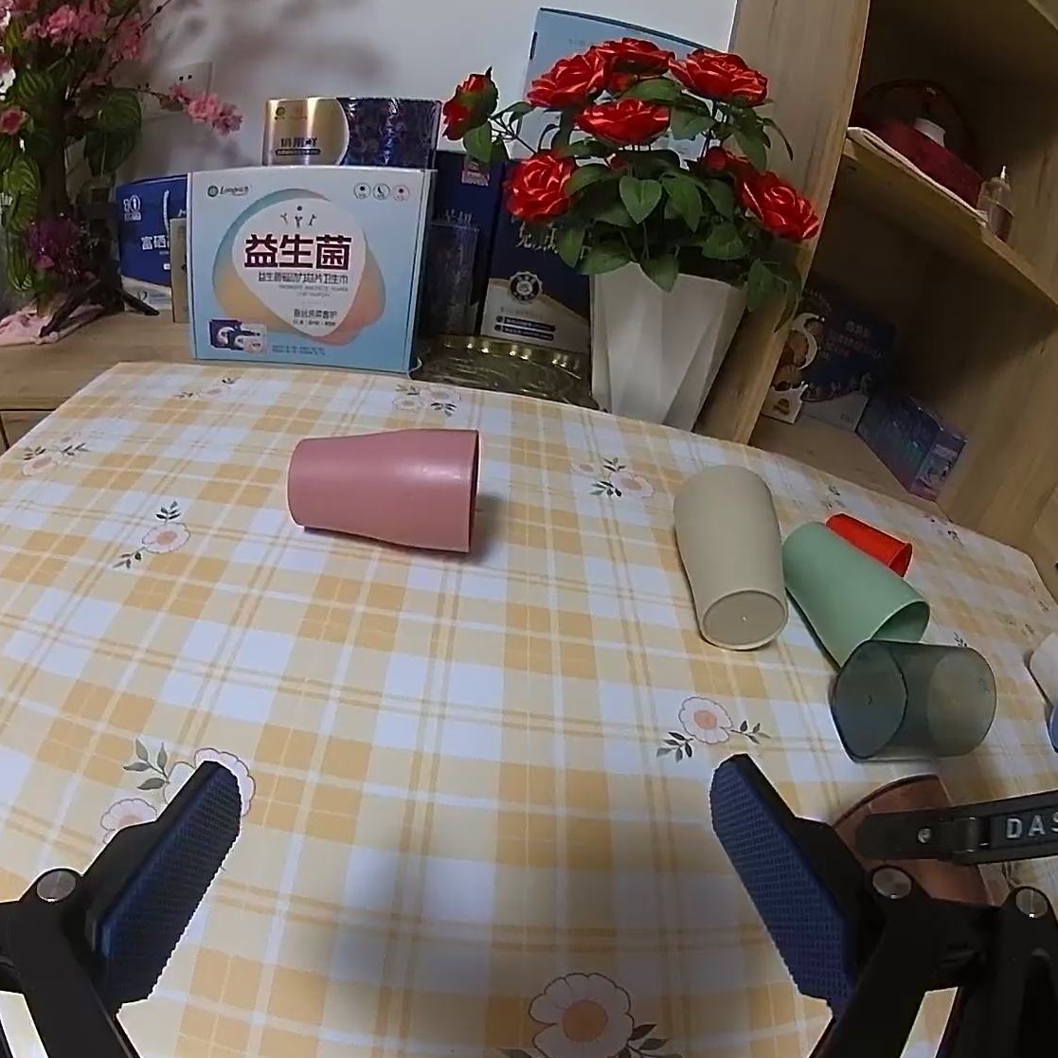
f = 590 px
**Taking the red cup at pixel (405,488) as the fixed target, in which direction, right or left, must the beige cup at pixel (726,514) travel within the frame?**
Left.

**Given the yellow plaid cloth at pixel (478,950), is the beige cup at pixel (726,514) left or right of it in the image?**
Right.

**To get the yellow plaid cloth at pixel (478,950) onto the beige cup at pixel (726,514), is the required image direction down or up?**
Up.

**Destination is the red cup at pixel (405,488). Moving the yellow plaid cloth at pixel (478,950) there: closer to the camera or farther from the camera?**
Farther.

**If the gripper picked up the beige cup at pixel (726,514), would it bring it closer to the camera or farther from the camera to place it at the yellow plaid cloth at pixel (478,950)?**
Closer.

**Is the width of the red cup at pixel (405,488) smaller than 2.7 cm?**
No.

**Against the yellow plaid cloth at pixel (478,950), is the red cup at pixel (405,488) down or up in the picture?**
Up.

